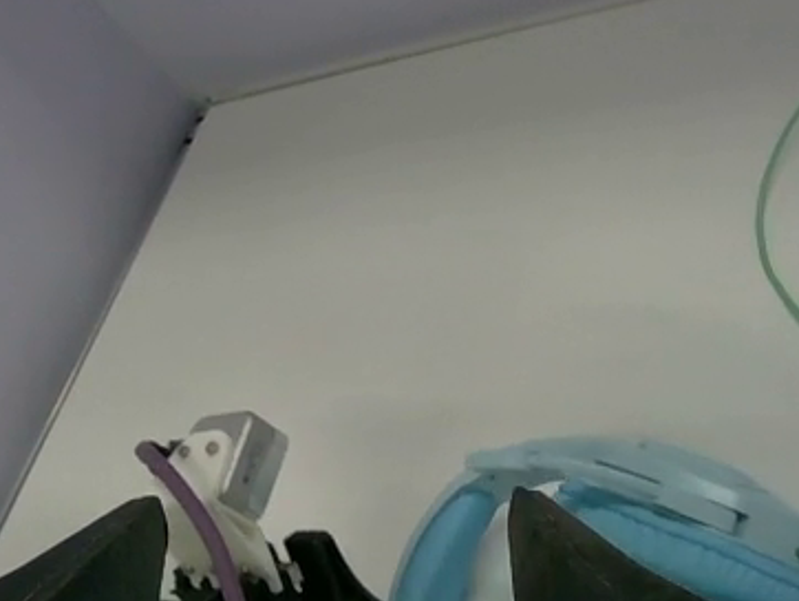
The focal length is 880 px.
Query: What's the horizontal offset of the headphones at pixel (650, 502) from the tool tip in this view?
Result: Right 0.121 meters.
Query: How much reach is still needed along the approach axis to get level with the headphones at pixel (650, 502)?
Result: Roughly 0.115 meters.
